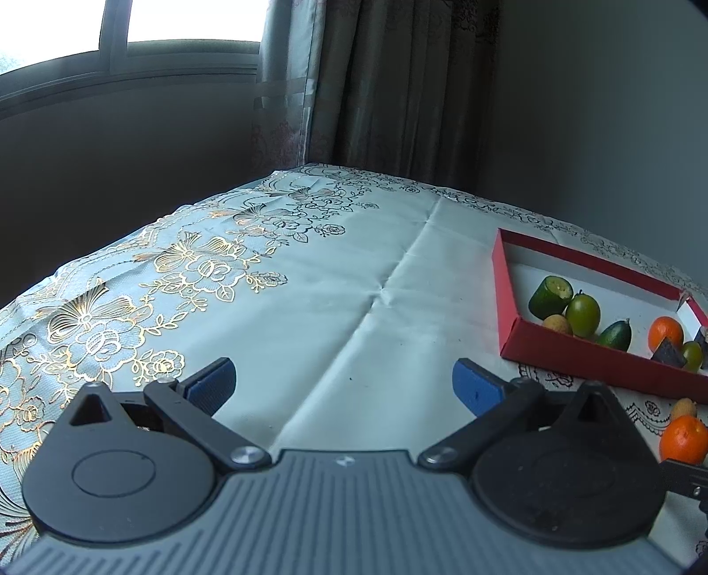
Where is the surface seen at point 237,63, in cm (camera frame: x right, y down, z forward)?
(-25.8, -52.1, 63.3)

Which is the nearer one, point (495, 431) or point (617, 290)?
point (495, 431)

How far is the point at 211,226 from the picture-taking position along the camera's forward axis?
34.7 centimetres

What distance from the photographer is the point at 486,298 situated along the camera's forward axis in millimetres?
272

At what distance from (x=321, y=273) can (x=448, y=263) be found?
13.2 cm

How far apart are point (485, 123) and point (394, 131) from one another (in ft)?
1.90

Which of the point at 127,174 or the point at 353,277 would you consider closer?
the point at 353,277

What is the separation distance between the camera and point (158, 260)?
0.892ft

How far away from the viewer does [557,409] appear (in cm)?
8.1

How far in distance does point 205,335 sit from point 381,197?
36.1 centimetres

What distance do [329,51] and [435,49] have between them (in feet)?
1.25

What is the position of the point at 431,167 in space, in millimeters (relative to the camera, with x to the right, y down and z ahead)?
(264, -349, 952)

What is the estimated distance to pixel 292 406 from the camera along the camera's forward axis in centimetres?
16.2

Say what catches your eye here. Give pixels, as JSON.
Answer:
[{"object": "wall", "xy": [611, 111]}]

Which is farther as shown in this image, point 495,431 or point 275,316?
point 275,316

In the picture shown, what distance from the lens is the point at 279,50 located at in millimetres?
610

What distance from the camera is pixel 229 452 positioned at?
0.06 metres

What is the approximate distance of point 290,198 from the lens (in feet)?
1.48
